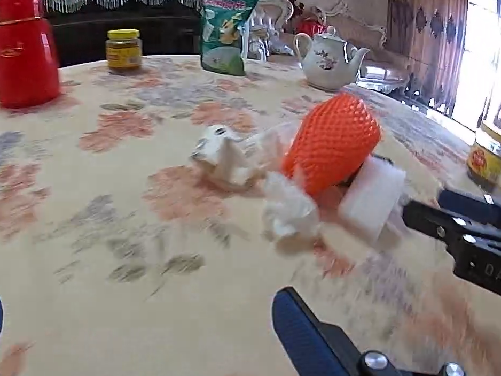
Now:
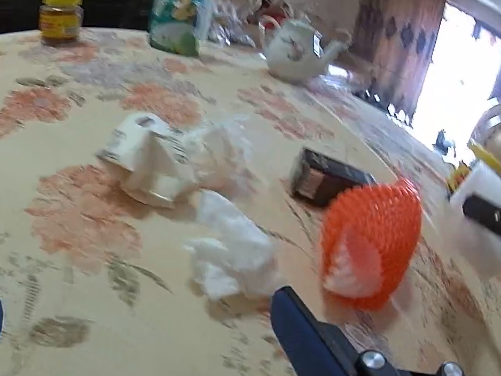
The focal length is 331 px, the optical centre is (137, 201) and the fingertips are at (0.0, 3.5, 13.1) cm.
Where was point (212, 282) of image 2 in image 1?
[278, 228]
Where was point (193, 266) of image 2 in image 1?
[264, 221]
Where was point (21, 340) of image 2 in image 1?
[159, 271]
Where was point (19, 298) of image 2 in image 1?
[153, 248]
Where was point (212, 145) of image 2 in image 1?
[268, 144]
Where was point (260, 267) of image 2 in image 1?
[308, 216]
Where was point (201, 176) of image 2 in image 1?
[262, 166]
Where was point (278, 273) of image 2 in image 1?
[321, 221]
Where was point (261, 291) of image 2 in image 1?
[311, 232]
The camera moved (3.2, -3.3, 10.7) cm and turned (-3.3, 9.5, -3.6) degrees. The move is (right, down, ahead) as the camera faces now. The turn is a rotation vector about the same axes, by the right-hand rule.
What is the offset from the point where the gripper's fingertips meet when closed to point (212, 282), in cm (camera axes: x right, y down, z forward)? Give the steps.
Same point in image 1: (278, 228)
Lens distortion: small
Without the rotation = (278, 228) rotated by (3.3, -9.5, 3.6) degrees = (215, 215)
Shift in y = 215 - 282 = -67 px
Pixels from centre = 215 - 201 = 14 px
Depth = (focal length * move down - pixels from centre * move ahead) / shift = (331 * (-3.3) - 14 * 10.7) / (-67) = (-1092.3 - 149.8) / (-67) = -1242.1 / (-67) = 18.5 cm
Right of the camera ≈ 4.3 cm
Down from the camera ≈ 4.7 cm
Offset = (right, down, depth) - fingertips = (4.3, 4.7, 18.5) - (0.0, 3.5, 13.1) = (4.3, 1.2, 5.4) cm
Is that point where the fingertips would close? no
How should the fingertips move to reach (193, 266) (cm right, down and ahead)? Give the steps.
Same point in image 1: (264, 221)
Lens distortion: small
Without the rotation = (264, 221) rotated by (3.3, -9.5, 3.6) degrees = (203, 207)
Shift in y = 207 - 266 = -59 px
Pixels from centre = 207 - 201 = 6 px
Depth = (focal length * move down - pixels from centre * move ahead) / shift = (331 * (-3.3) - 6 * 10.7) / (-59) = (-1092.3 - 64.2) / (-59) = -1156.5 / (-59) = 19.6 cm
Right of the camera = (x - centre x) * depth / focal length = (193 - 137) * 19.6 / 331 = 3.3 cm
Down from the camera = (y - centre y) * depth / focal length = (266 - 201) * 19.6 / 331 = 3.8 cm
Offset = (right, down, depth) - fingertips = (3.3, 3.8, 19.6) - (0.0, 3.5, 13.1) = (3.3, 0.3, 6.5) cm
Is that point where the fingertips would close? no
